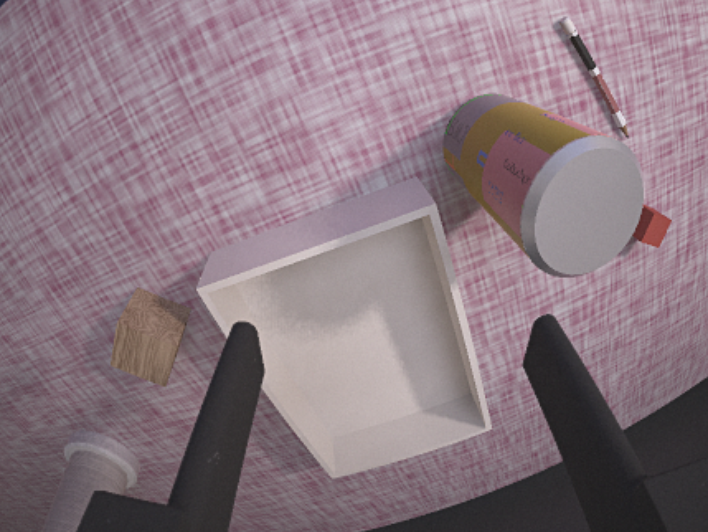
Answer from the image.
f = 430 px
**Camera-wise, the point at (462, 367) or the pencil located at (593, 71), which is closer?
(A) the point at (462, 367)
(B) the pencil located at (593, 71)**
B

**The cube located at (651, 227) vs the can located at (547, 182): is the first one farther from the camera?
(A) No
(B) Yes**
B

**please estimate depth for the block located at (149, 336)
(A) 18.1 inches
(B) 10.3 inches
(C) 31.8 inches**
B

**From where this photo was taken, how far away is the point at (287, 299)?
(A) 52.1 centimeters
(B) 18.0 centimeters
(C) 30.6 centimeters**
C

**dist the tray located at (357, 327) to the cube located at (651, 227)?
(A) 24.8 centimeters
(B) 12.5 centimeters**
A

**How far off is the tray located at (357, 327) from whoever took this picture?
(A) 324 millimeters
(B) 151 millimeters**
A

